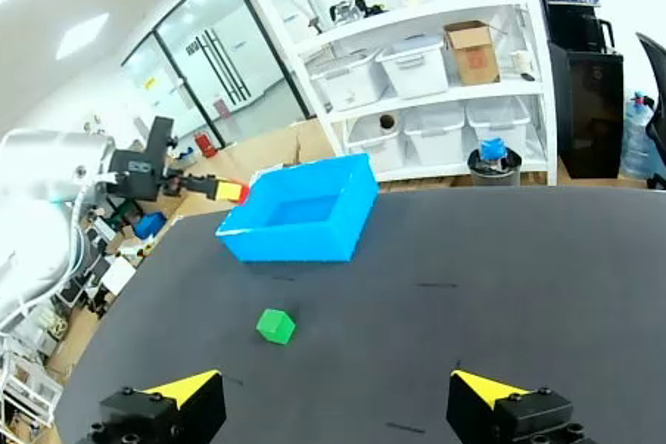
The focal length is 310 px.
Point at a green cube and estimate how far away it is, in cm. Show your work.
Position in the image: (276, 325)
Edges: (261, 318), (292, 334)
Apparent span = √((292 − 261)² + (334 − 318)²) = 35 px
Physical span ≈ 4.3 cm
Distance from the camera = focal length × physical span / apparent span = 310 × 4.3 / 35 = 38.1 cm
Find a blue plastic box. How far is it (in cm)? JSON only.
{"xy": [305, 211], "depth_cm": 54.5}
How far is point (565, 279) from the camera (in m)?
0.273
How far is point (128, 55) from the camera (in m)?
2.856
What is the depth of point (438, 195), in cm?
44.4
